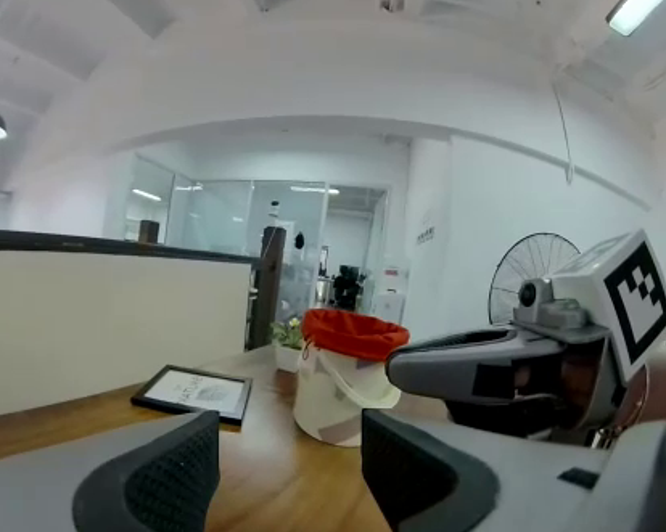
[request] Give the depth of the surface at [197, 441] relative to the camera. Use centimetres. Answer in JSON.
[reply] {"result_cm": 5.7}
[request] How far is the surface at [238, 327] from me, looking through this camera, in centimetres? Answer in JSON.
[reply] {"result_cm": 112.5}
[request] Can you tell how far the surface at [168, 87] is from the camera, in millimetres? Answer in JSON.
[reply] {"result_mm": 1900}
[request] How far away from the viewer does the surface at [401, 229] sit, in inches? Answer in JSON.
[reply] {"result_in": 139.3}
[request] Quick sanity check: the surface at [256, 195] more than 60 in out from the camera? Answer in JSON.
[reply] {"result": true}
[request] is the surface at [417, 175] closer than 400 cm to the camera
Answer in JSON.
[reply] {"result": true}
